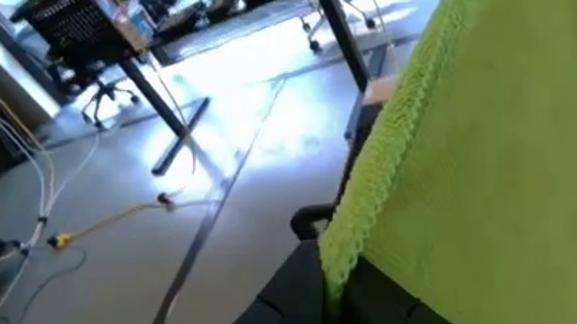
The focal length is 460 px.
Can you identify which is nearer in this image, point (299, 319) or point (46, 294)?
point (299, 319)

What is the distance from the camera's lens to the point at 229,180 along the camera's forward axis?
8.030 feet

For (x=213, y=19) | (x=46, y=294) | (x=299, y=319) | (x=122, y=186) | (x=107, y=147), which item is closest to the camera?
(x=299, y=319)

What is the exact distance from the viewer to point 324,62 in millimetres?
2909

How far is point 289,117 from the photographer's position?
8.660 ft

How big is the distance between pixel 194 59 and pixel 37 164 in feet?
5.373

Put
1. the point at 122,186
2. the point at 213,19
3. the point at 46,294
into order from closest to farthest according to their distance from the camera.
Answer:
1. the point at 213,19
2. the point at 46,294
3. the point at 122,186

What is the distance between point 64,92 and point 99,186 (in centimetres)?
123.2

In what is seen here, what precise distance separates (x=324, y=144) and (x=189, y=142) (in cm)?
107.7

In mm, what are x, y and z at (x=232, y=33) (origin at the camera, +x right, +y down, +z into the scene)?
(-448, -1014, 3703)

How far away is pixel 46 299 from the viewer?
7.891 feet

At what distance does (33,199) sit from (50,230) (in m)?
0.671

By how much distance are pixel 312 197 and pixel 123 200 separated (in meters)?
1.362

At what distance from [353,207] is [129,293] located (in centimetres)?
225.9

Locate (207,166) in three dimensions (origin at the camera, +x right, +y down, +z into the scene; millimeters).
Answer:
(-464, 27, 2650)

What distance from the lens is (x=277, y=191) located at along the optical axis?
2.191m

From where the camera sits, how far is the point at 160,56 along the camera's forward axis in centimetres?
395.3

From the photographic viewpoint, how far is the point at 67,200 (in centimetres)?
318.9

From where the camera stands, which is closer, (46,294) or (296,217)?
(296,217)

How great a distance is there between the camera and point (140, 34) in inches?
84.25

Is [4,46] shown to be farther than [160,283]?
Yes

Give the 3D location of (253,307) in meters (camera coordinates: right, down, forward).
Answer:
(-0.005, 0.022, 0.070)

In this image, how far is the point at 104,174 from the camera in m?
3.206
